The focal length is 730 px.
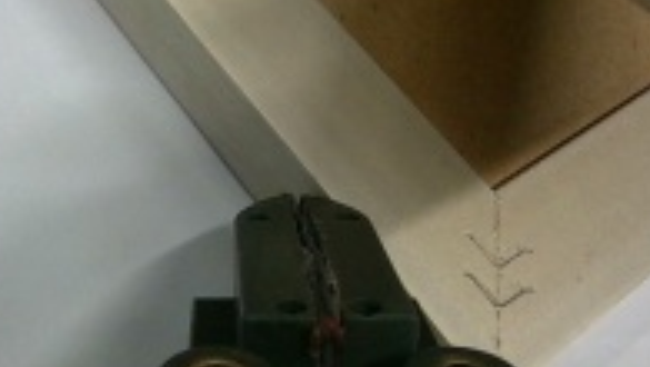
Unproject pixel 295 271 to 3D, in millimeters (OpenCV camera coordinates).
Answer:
(-4, 10, 83)

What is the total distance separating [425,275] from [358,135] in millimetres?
21

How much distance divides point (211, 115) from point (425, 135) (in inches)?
1.26

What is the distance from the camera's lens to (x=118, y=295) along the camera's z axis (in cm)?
10.7

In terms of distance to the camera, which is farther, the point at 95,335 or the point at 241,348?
the point at 95,335

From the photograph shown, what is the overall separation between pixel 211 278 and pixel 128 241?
1.5 centimetres

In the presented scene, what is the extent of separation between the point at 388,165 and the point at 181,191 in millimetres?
37

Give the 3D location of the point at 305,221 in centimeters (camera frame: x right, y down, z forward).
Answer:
(-0.3, 0.5, 9.4)

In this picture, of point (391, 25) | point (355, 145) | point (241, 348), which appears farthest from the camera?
point (391, 25)

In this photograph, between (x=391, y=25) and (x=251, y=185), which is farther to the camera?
(x=391, y=25)

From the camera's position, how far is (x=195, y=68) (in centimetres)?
10.4

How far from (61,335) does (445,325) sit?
55 millimetres

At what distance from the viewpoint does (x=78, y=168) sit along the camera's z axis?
0.384ft

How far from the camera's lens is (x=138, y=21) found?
0.128 m

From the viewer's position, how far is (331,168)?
0.097m

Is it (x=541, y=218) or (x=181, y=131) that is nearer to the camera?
(x=541, y=218)

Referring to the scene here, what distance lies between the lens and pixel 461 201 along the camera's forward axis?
10.2 cm

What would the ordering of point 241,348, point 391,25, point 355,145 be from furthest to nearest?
1. point 391,25
2. point 355,145
3. point 241,348

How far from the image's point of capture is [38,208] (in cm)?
11.1

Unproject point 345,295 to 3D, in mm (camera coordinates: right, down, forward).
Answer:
(2, 12, 77)

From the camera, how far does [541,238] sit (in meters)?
0.103

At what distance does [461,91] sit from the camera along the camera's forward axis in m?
0.141
